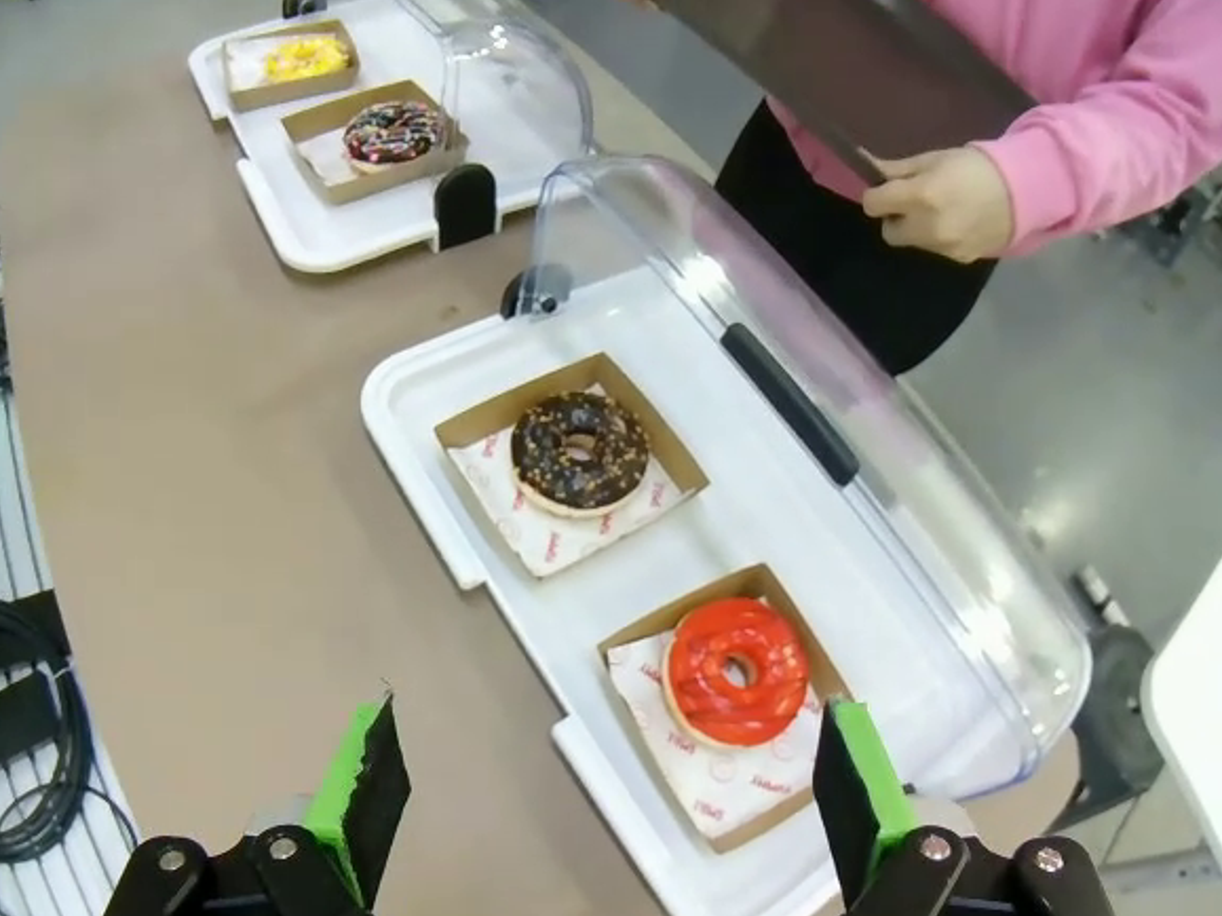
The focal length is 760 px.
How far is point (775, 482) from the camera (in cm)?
55.5
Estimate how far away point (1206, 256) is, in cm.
275.9
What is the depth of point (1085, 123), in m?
0.38
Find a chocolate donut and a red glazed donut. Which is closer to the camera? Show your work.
Chocolate donut: at (581, 448), depth ≈ 51.1 cm
Red glazed donut: at (746, 638), depth ≈ 45.3 cm
Compare the depths: 45.3 < 51.1
Answer: red glazed donut
